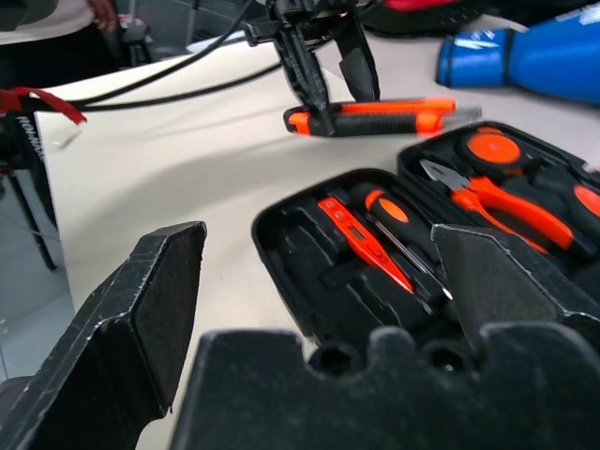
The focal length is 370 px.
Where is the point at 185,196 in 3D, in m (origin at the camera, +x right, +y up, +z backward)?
(-0.104, 0.026, -0.349)

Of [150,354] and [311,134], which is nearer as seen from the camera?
[150,354]

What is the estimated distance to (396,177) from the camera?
31.7cm

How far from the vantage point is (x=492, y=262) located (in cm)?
7.4

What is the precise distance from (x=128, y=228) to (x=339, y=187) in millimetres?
188

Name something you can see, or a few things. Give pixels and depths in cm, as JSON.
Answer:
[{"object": "utility knife", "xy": [375, 116], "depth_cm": 22.7}]

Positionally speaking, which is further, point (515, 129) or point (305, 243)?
point (515, 129)

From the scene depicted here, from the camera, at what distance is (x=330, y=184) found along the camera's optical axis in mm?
319

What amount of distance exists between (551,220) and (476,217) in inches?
2.05

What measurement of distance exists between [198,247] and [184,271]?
1.6 centimetres

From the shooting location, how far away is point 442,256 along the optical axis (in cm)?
9.7

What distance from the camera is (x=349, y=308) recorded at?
248mm

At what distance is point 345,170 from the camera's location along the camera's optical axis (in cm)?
36.5

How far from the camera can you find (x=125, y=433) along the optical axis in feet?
0.199

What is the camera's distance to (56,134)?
44.5cm

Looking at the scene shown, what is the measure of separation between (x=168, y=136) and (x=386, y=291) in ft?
1.017

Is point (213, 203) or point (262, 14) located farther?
point (213, 203)

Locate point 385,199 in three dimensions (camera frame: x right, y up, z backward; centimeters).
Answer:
(7.3, 2.0, -30.2)
